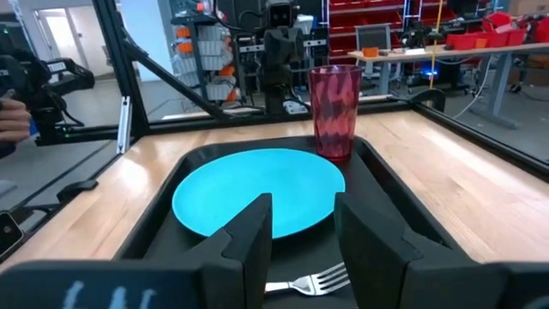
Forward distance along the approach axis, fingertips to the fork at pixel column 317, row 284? Approximately 10.8cm.
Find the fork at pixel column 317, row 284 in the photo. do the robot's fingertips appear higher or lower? The robot's fingertips are higher in the photo.
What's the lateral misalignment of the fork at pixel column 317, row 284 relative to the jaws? Approximately 3.0cm right.
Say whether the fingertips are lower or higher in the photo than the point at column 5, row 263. In the photo, the fingertips appear higher than the point at column 5, row 263.
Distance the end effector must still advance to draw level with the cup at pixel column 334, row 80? 31.3cm forward.
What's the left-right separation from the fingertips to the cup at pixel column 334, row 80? Just about 7.4cm right.
